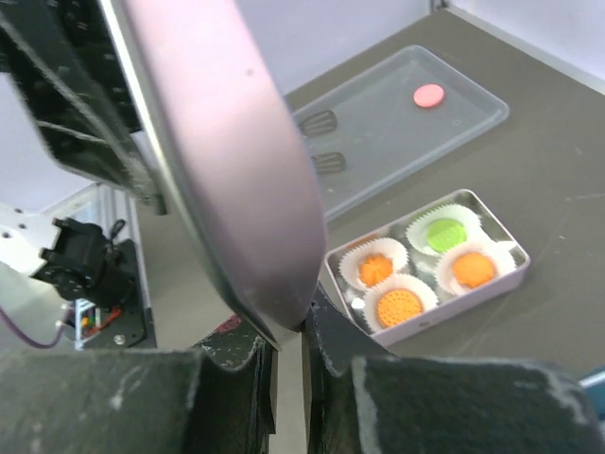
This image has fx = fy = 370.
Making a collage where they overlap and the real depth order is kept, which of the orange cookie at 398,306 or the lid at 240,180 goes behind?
the orange cookie

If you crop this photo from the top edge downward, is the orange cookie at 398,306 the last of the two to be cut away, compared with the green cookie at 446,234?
yes

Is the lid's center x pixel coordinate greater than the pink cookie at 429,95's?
no

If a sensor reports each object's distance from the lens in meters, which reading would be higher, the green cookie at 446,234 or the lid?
the green cookie

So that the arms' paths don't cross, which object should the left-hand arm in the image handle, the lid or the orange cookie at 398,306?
the lid

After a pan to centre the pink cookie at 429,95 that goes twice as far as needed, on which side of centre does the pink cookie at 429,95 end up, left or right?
left

